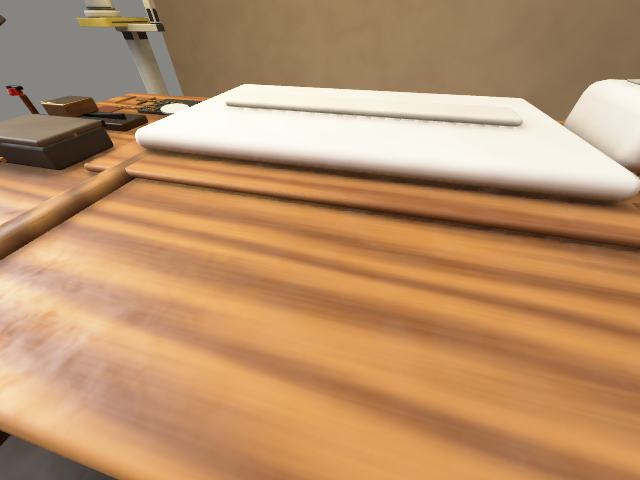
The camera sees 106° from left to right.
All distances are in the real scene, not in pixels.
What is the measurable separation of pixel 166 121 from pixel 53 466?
69.1cm

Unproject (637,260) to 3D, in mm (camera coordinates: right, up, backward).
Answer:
(423, -27, -321)

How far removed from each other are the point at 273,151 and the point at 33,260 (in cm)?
38.0

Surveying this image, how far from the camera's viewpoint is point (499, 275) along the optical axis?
303 millimetres

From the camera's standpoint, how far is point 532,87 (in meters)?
2.363

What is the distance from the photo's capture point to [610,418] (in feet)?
0.641

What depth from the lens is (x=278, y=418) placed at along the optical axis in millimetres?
196

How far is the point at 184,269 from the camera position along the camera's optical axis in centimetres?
31.2

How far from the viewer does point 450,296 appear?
281 mm

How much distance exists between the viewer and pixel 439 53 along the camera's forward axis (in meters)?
2.364

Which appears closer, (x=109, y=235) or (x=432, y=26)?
(x=109, y=235)

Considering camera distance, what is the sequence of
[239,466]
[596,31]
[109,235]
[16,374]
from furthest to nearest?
[596,31], [109,235], [16,374], [239,466]

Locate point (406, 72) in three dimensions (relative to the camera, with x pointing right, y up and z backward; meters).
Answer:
(0.906, 1.755, -2.525)

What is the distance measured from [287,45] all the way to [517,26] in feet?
7.101

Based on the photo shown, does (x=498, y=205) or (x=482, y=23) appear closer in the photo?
(x=498, y=205)

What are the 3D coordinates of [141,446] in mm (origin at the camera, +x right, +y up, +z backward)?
(-136, -157, -184)

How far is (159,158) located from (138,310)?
0.378 m

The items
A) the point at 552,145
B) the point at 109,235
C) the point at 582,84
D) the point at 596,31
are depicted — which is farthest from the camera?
the point at 582,84

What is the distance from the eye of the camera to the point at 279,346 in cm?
23.9

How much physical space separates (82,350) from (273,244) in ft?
0.734

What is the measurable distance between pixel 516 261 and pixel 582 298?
0.233ft

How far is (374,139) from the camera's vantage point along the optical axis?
0.466 metres

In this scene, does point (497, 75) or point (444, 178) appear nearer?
point (444, 178)
